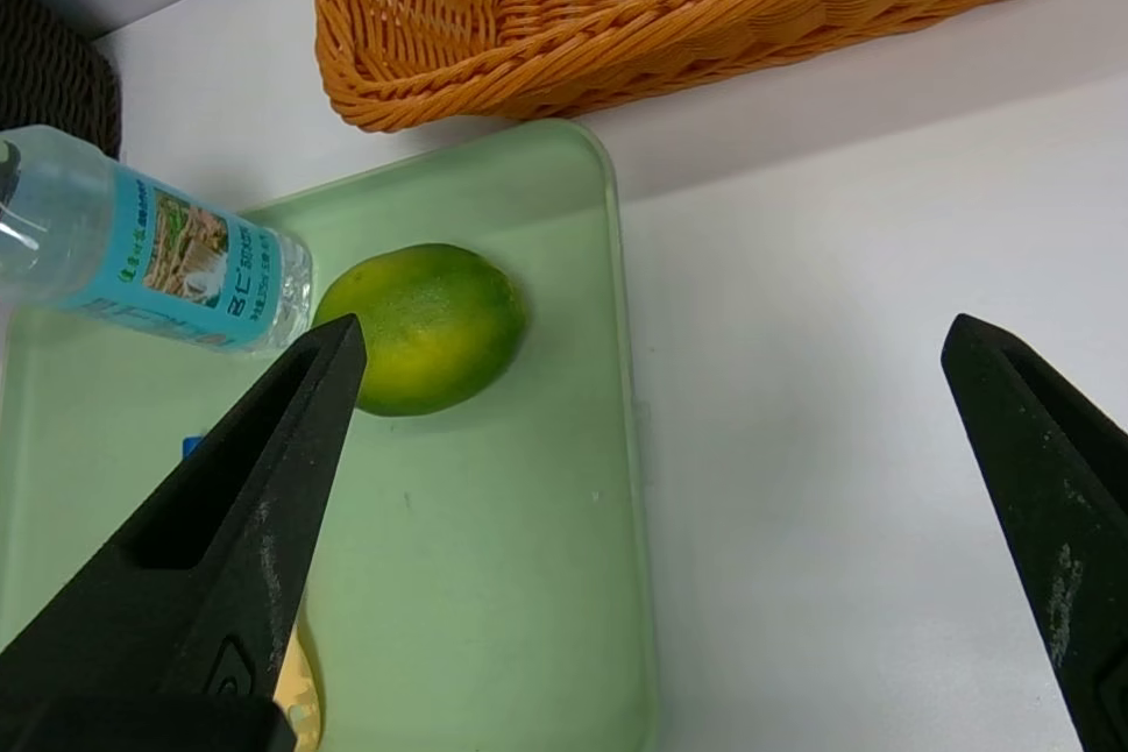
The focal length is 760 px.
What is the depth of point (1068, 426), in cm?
9.7
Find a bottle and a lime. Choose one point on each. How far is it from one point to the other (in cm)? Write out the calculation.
Bottle: pixel (59, 232), depth: about 25.9 cm
Lime: pixel (432, 299), depth: about 27.7 cm
Gap in the image plane: about 12.7 cm
Depth gap = 27.7 - 25.9 = 1.8 cm
Total distance = sqrt(gap in the image plane^2 + depth gap^2) = sqrt(12.7^2 + 1.8^2) = 12.8 cm
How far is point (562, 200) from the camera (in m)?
0.33
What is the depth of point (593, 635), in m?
0.28
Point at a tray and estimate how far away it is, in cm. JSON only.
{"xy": [479, 616], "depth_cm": 30.3}
